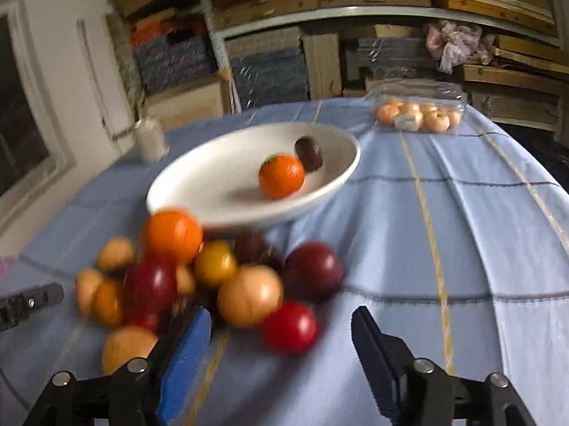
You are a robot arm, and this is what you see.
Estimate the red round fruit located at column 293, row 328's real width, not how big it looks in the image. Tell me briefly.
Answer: Close to 0.032 metres.
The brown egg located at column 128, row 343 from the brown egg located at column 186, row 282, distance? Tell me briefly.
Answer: It comes to 0.068 metres.
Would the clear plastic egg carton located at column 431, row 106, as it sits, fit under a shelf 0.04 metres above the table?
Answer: no
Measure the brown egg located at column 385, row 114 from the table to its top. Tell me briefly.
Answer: It stands 0.026 metres high.
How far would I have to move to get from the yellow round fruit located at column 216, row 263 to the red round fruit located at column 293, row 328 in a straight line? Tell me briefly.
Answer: About 0.078 metres apart.
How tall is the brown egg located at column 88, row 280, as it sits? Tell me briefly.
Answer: Its top is 0.039 metres up.
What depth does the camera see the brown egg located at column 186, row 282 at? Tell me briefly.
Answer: Approximately 0.202 metres.
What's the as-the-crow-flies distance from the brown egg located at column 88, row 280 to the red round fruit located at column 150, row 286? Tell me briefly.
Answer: roughly 0.092 metres
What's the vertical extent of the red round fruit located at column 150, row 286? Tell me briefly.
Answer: It's 0.053 metres tall.
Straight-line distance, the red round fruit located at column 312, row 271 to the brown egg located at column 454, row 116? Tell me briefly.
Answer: It comes to 0.408 metres.
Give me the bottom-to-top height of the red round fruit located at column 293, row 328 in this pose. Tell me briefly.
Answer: It stands 0.024 metres high.
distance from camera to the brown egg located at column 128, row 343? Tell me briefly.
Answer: Looks like 0.149 metres.
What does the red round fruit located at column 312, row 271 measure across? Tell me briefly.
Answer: About 0.041 metres across.
